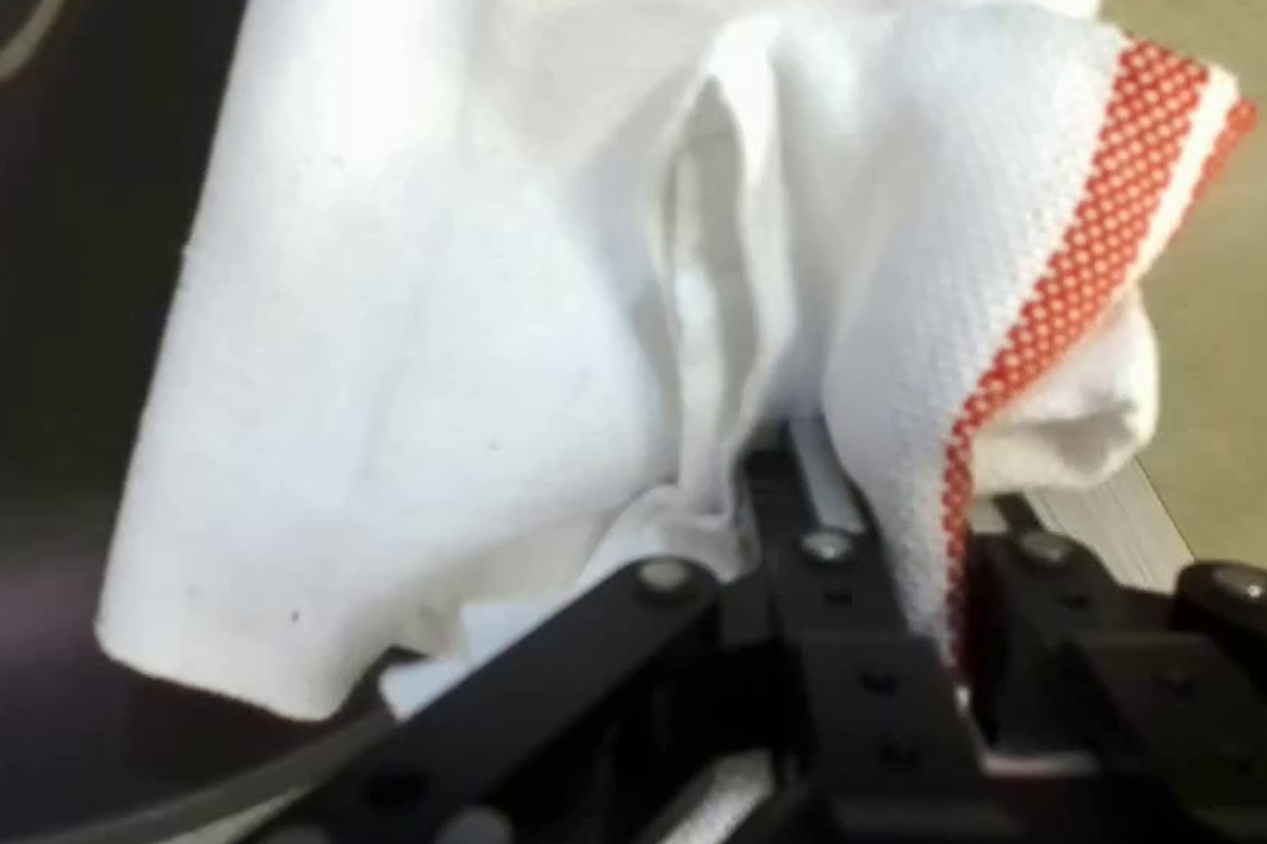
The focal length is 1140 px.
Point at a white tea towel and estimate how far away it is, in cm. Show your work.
Location: (705, 157)
Edges: (203, 204), (1143, 438)
Apparent size = √((1143 - 203)² + (438 - 204)²) = 969 px
Physical size ≈ 12.7 cm
Distance from the camera = focal length · physical size / apparent size = 1140 · 12.7 / 969 = 14.9 cm
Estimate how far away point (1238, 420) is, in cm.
162.9
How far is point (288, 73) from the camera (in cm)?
14.9
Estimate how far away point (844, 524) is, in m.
0.137
